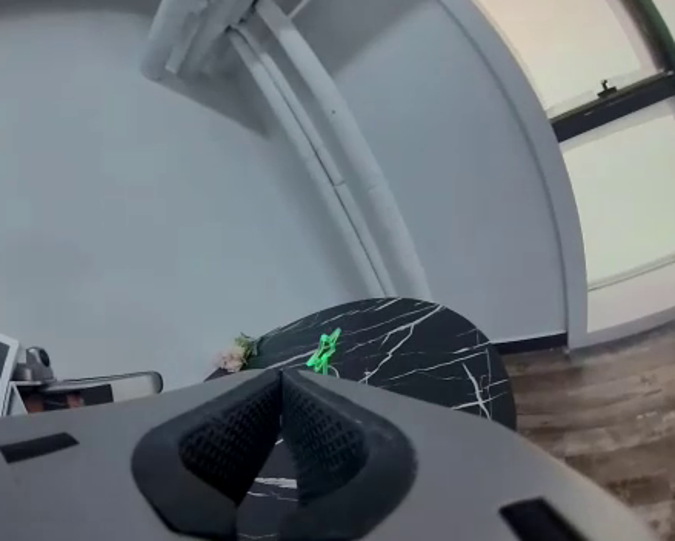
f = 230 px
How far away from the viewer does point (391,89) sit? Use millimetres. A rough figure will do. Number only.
834
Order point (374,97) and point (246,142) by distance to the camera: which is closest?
point (374,97)
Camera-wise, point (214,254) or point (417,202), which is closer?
point (214,254)
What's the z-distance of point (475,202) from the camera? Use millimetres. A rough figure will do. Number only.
920
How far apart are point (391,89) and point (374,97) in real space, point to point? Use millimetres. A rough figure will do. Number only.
80
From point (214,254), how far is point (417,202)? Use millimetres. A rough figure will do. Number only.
894
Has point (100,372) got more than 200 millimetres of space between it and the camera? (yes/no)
Yes.
